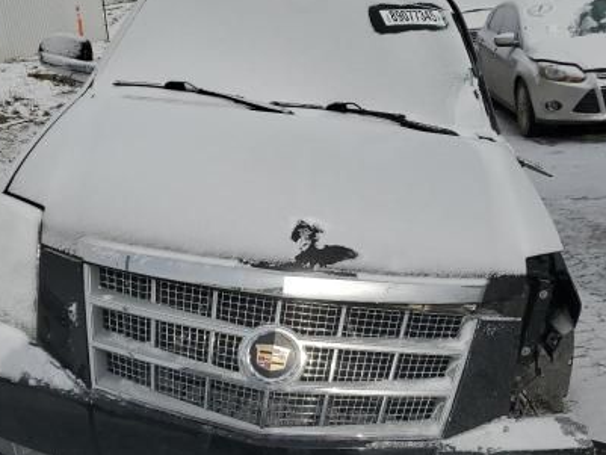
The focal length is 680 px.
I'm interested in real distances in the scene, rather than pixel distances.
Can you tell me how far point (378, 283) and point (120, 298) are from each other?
723mm

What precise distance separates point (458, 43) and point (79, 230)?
2.42 m

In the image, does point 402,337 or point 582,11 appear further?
point 582,11

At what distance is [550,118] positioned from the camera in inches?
317

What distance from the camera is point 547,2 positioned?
30.6 feet

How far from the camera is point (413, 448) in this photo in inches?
73.8

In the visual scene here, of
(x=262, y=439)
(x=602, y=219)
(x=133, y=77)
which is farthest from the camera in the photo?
(x=602, y=219)

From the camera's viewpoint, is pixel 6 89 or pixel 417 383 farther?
pixel 6 89

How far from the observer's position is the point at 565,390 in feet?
7.75

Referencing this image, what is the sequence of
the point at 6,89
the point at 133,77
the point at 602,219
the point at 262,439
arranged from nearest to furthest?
the point at 262,439
the point at 133,77
the point at 602,219
the point at 6,89

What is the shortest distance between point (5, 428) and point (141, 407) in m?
0.44

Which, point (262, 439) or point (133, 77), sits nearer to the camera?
point (262, 439)

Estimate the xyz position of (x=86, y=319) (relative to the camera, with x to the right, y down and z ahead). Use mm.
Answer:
(-614, 262, 1920)

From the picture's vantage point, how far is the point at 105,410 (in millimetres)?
1881

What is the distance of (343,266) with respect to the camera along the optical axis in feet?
6.09

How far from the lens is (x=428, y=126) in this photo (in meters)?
2.84

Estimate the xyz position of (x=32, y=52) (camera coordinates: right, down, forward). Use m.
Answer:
(-6.55, -4.23, 16.61)

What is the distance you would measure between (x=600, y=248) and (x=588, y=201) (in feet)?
3.68

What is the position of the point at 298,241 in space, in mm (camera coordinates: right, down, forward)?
(-13, 39, 1898)

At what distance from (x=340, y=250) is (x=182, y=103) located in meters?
1.16

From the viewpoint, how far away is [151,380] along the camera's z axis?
6.31 feet

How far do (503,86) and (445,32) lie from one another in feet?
19.6

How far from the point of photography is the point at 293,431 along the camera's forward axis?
6.15 feet
